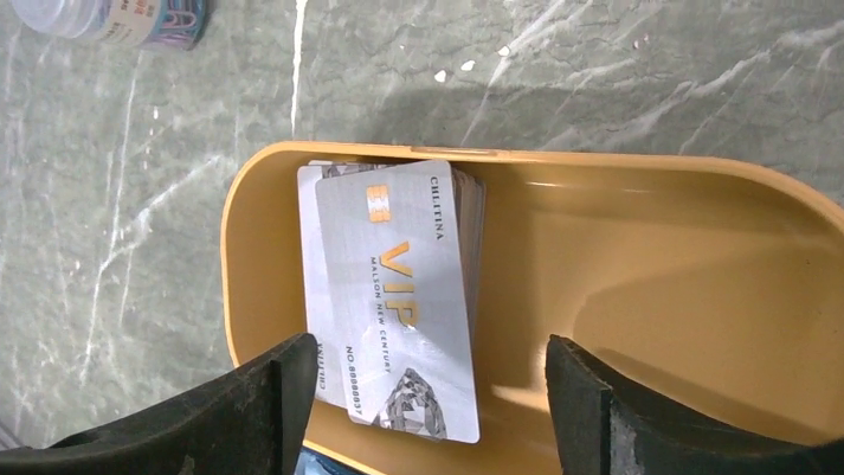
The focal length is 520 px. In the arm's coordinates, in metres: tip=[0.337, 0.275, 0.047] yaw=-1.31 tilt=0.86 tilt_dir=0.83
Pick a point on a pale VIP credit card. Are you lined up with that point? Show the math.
Pale VIP credit card: at (387, 207)
Going straight down, the gripper lands at: (448, 338)
Error right in the picture ≈ -0.022 m
Error up in the picture ≈ 0.039 m
Picture right, in the arm's axes = (cos(yaw), sin(yaw)) = (cos(-1.31), sin(-1.31)) = (0.258, -0.966)
Picture up, in the arm's axes = (-sin(yaw), cos(yaw)) = (0.966, 0.258)
Move = error right × picture right + error up × picture up = -0.022 × (0.258, -0.966) + 0.039 × (0.966, 0.258) = (0.032, 0.031) m
New position = tip + move = (0.337, 0.275) + (0.032, 0.031) = (0.369, 0.306) m
Length of the move = √(0.032² + 0.031²) = 0.045 m
Lined up (within 0.02 m)? 0.045 ≥ 0.02, so no
